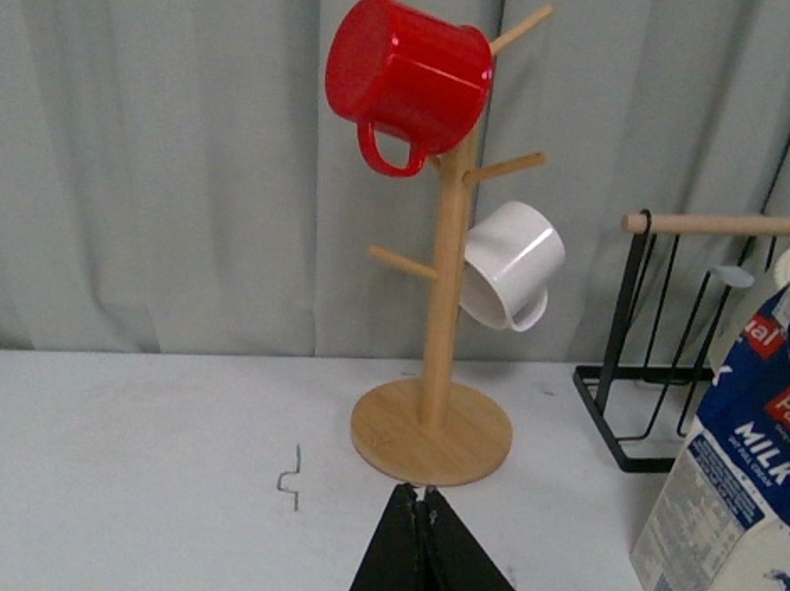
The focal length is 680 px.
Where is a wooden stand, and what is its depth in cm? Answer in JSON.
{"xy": [427, 430], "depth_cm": 51.9}
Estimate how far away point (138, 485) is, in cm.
48.3
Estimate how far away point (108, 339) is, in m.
0.621
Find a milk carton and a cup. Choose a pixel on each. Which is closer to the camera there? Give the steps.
Milk carton: pixel (755, 527), depth: about 31.3 cm
Cup: pixel (516, 253), depth: about 46.0 cm
Depths: 31.3 < 46.0
Closer to the camera: milk carton
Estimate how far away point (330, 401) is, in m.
0.574
